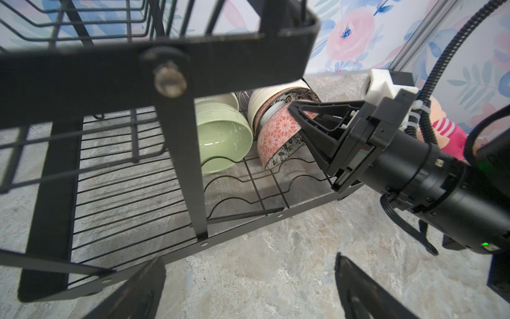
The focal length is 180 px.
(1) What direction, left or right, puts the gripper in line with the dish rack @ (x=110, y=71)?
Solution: left
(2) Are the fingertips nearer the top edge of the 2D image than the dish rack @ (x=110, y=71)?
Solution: no
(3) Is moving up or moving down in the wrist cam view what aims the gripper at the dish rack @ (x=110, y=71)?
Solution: up
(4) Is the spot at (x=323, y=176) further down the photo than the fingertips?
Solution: no
